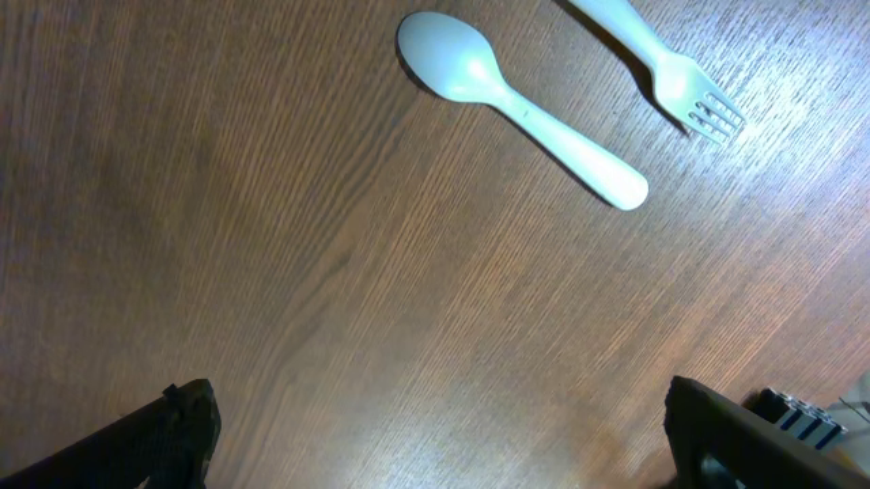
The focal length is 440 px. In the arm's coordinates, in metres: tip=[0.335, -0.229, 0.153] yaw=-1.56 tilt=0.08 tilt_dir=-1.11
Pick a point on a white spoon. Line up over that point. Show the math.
White spoon: at (513, 97)
Spot straight below the gripper: (410, 194)
Error right in the image ~ 0.053 m
Error up in the image ~ 0.051 m
Image right, in the arm's axes = (cos(yaw), sin(yaw)) = (cos(-1.56), sin(-1.56)) = (0.011, -1.000)
Image up, in the arm's axes = (-sin(yaw), cos(yaw)) = (1.000, 0.011)
Move = error right * image right + error up * image up = 0.053 * (0.011, -1.000) + 0.051 * (1.000, 0.011) = (0.052, -0.052) m
New position = tip + move = (0.335, -0.229) + (0.052, -0.052) = (0.387, -0.281) m
Distance to move = sqrt(0.052**2 + (-0.052)**2) = 0.074 m
Already lined up (within 0.02 m)? 0.074 >= 0.02, so no
